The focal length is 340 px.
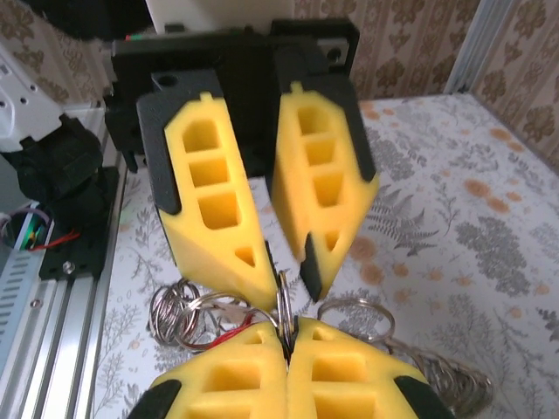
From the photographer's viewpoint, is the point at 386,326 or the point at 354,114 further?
the point at 386,326

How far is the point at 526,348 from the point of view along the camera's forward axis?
372 millimetres

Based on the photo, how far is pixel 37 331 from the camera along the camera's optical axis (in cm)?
37.1

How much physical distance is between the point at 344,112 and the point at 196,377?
89 mm

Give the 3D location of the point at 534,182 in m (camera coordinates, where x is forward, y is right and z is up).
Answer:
(0.557, 0.418, 0.045)

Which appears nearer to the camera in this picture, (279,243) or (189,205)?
(189,205)

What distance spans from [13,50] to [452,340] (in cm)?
80.7

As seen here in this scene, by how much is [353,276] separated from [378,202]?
0.457 ft

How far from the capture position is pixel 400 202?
1.698ft

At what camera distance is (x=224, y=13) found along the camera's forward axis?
0.440ft

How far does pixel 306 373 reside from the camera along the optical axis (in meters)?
0.065

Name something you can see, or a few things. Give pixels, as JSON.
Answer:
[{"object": "thin metal keyring", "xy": [284, 305]}]

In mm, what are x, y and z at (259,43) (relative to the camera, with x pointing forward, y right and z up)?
(120, -8, 59)

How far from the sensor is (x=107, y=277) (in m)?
0.419

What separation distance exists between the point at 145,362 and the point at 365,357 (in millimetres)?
349

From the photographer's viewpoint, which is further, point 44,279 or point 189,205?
point 44,279

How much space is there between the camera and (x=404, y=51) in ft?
2.409

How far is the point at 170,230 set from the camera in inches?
3.66
